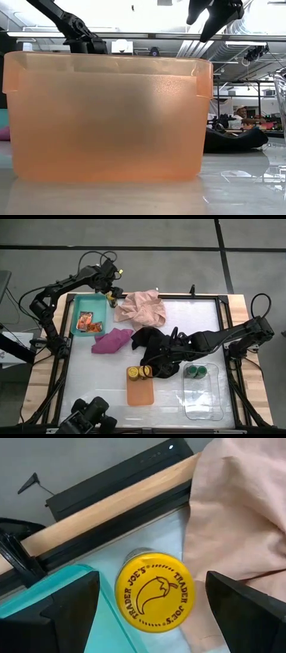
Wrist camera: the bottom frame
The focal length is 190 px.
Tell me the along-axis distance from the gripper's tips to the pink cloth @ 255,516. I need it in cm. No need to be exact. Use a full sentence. The remaining forward travel before the fingers are even with the pink cloth @ 255,516 is 10 centimeters.
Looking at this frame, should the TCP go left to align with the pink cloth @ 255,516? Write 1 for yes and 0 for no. 0
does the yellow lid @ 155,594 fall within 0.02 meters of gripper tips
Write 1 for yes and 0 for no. 1
